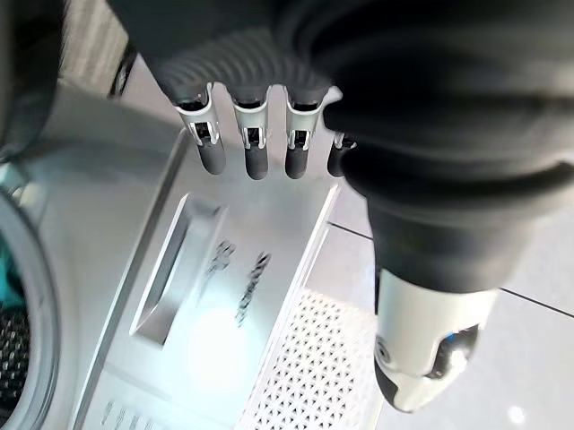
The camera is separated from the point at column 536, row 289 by 70.4 cm.
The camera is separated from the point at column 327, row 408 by 34.3 cm.
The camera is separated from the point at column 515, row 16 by 3.6 cm.
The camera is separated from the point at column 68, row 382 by 26.2 cm.
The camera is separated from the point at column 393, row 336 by 7.8 cm.
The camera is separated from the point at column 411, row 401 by 8.6 cm.
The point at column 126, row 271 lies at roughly 25.1 cm from the camera.
